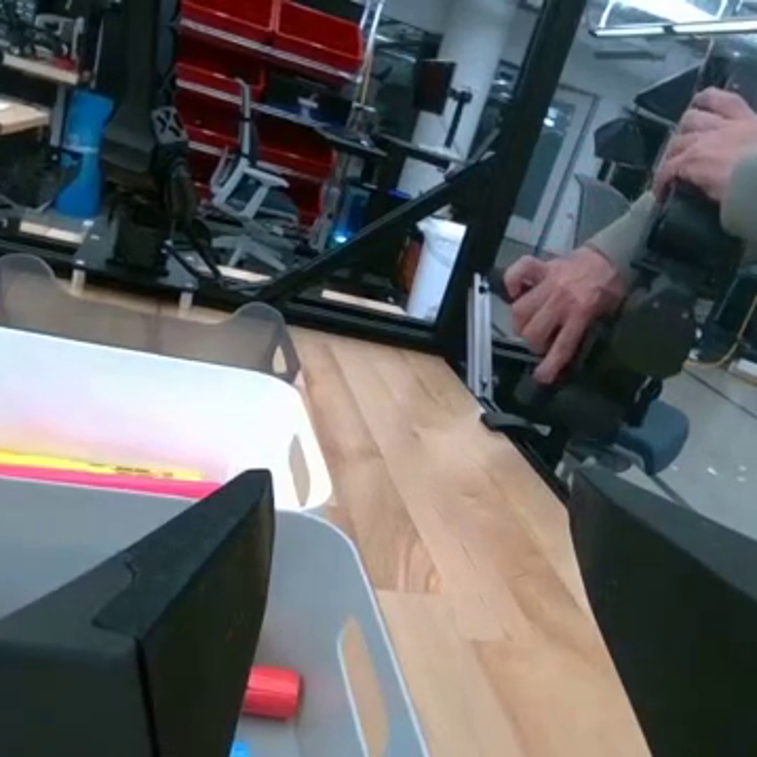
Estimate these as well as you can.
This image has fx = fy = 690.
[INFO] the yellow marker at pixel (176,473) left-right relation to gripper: left
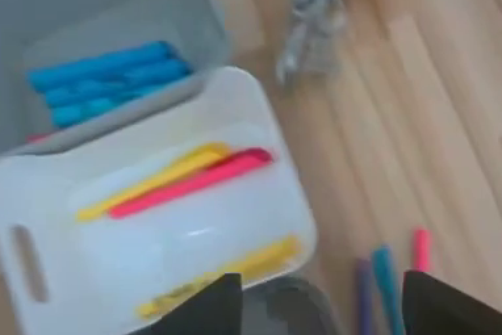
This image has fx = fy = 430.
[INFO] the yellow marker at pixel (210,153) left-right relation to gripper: left
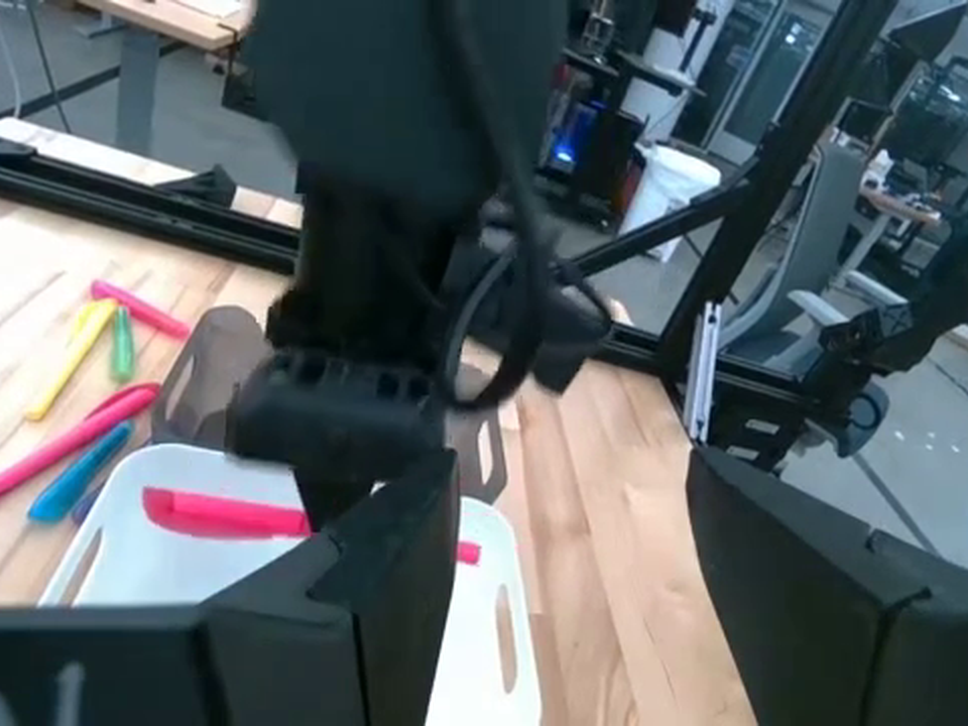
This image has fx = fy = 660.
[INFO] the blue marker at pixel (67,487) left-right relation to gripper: left
